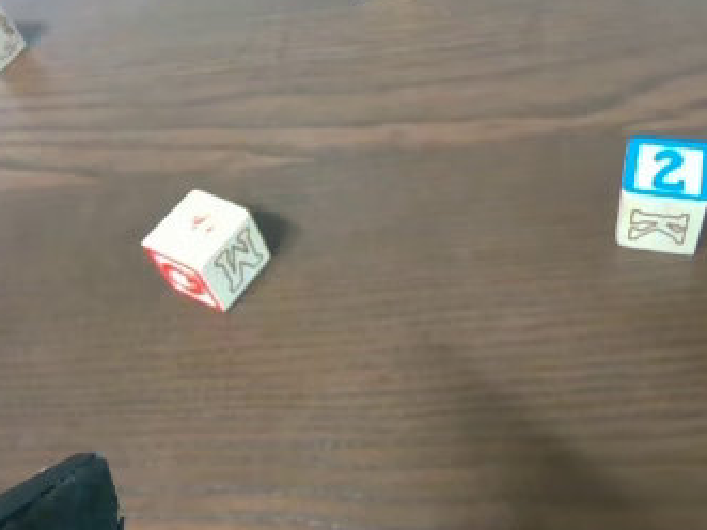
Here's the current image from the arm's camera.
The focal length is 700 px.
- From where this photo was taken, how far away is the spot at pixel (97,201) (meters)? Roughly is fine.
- 0.33 m.
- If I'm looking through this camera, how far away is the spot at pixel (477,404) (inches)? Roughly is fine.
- 9 in.
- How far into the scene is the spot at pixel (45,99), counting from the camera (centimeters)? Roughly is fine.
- 40 cm.
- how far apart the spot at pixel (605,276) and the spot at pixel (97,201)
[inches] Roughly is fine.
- 9 in.
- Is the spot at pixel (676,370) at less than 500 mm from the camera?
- Yes.
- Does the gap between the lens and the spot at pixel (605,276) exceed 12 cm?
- Yes.
